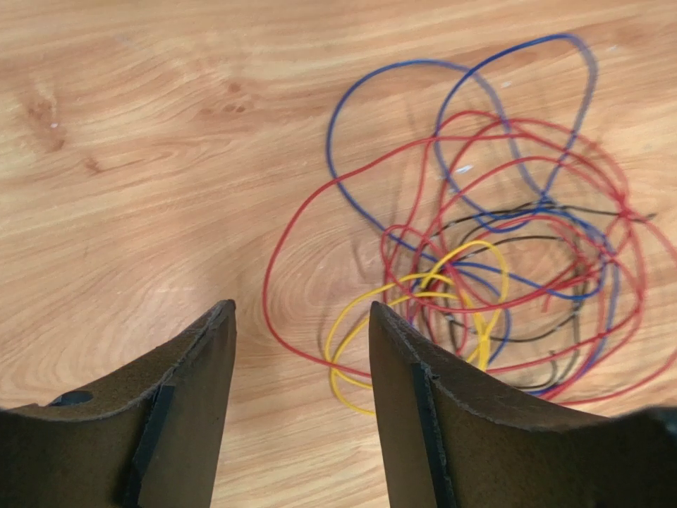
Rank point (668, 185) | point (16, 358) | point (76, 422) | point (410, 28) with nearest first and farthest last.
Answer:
point (76, 422), point (16, 358), point (410, 28), point (668, 185)

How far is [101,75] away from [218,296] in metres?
0.121

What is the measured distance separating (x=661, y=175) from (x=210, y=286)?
0.845ft

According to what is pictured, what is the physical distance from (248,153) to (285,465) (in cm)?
15.4

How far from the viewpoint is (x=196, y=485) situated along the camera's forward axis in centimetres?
9.2

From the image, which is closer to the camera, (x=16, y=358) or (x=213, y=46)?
(x=16, y=358)

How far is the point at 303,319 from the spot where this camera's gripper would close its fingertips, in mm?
78

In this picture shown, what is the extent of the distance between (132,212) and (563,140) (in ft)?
0.756

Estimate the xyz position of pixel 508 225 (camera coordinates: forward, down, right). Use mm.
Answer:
(250, -15, 89)

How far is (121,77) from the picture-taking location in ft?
0.705

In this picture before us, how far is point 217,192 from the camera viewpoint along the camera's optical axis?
0.725 feet

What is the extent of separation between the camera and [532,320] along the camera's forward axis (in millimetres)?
250

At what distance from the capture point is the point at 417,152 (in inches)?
9.57

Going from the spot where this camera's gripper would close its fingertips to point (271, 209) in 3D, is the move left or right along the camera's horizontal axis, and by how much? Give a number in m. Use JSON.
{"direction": "left", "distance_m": 0.022}

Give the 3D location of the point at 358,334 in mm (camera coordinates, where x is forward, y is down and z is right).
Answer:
(231, 41, 10)

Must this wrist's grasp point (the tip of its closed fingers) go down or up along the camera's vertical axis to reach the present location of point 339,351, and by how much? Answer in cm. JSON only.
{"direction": "down", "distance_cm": 2.8}

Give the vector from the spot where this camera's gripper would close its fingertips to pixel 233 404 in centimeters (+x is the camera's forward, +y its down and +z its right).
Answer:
(6.8, 5.2, -3.9)

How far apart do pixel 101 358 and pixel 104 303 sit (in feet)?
0.084

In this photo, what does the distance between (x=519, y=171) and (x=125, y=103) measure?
0.677 ft

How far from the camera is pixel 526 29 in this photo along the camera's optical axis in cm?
26.0

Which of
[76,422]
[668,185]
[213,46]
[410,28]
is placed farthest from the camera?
[668,185]

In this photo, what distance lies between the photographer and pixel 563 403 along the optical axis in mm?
251

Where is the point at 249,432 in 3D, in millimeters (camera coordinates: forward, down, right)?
(217, 86, -43)

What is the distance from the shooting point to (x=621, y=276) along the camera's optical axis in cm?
26.2

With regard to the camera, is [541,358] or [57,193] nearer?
[57,193]

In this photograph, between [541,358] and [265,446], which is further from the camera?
[541,358]

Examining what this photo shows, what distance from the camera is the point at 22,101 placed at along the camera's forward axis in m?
0.205
